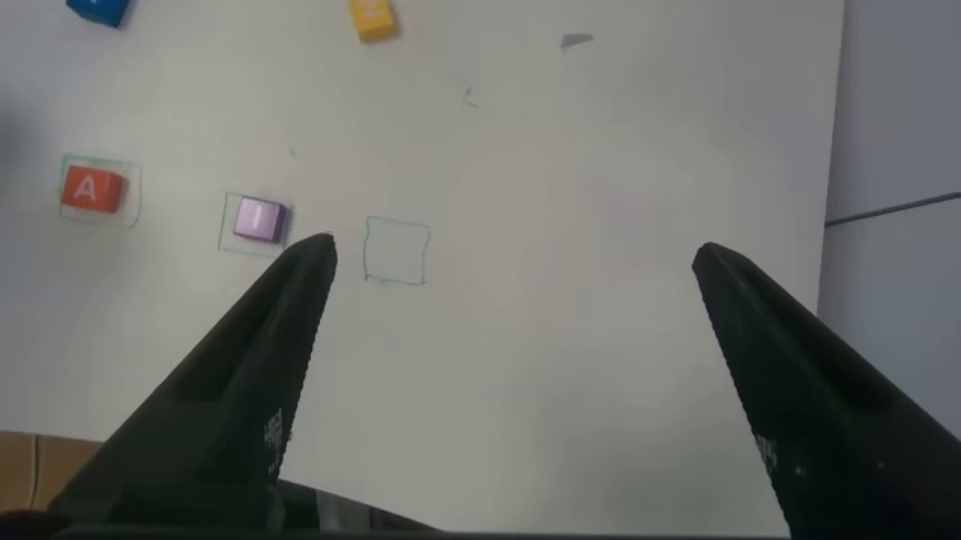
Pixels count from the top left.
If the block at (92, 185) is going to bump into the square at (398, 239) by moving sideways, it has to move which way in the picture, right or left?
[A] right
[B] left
A
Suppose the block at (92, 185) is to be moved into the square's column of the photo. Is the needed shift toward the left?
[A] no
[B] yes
A
